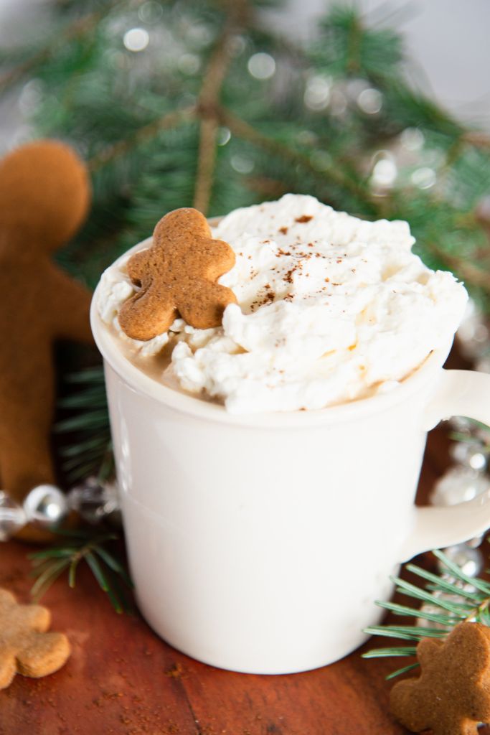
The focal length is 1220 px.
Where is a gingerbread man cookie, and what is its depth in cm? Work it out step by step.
Position in the image: (178, 277)
Opposite edges: (143, 339), (207, 222)
Size in the image = √((207 - 143)² + (339 - 222)²) = 133 px
Actual size ≈ 3.2 cm
Distance from the camera = focal length × actual size / size in the image = 1220 × 3.2 / 133 = 29.4 cm
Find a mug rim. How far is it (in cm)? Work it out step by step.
Position in the image: (252, 419)
Opposite edges: (105, 360), (410, 395)
Size in the image = √((410 - 105)² + (395 - 360)²) = 307 px
Actual size ≈ 7.1 cm
Distance from the camera = focal length × actual size / size in the image = 1220 × 7.1 / 307 = 28.2 cm
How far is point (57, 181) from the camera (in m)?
0.398
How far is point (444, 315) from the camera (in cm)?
29.2
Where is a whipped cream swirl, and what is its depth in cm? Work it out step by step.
Position in the image: (307, 311)
Opposite edges: (122, 338), (463, 288)
Size in the image = √((463 - 122)² + (338 - 288)²) = 345 px
Actual size ≈ 8.2 cm
Distance from the camera = focal length × actual size / size in the image = 1220 × 8.2 / 345 = 29.0 cm
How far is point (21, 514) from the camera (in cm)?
36.2
